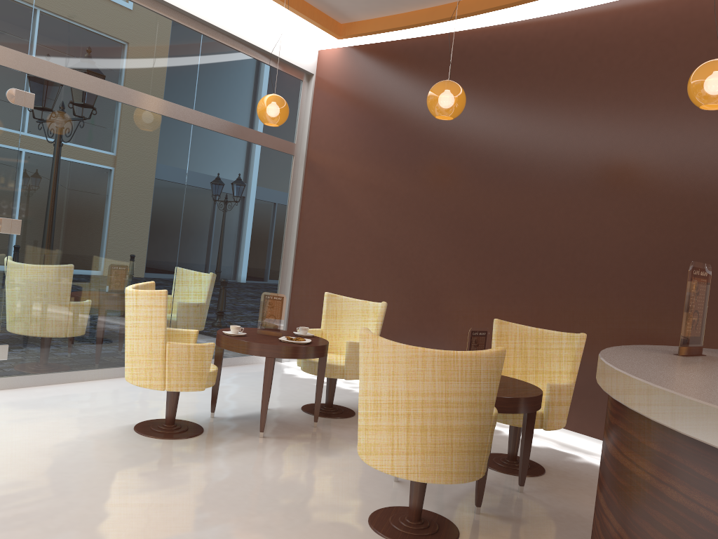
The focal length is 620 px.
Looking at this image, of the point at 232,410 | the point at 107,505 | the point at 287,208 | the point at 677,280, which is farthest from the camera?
the point at 287,208

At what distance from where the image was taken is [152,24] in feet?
18.7

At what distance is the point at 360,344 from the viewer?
3143 mm

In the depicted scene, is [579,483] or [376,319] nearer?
[579,483]

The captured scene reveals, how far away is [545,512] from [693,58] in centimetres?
357

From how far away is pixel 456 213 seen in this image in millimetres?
6284

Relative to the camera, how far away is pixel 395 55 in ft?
22.5

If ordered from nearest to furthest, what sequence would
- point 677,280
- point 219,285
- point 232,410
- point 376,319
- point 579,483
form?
point 579,483, point 677,280, point 232,410, point 376,319, point 219,285

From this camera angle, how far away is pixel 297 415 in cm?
519

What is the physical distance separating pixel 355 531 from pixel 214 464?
44.3 inches

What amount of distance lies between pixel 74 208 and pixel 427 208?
3.36 m

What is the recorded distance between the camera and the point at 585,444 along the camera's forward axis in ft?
17.5

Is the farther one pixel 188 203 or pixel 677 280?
pixel 188 203

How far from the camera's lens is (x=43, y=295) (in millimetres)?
5146

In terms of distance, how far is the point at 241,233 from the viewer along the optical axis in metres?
6.89

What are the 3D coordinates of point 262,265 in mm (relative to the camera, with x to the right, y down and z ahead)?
(-1120, -45, 7223)

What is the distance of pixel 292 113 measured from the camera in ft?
24.1

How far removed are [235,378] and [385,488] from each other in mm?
2973

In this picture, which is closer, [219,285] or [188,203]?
[188,203]

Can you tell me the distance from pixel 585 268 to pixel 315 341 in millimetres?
2411

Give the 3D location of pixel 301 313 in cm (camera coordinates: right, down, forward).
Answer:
(-69, 52, 744)

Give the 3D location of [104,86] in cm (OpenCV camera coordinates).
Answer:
(-220, -158, 538)

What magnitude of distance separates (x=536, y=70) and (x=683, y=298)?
2487mm
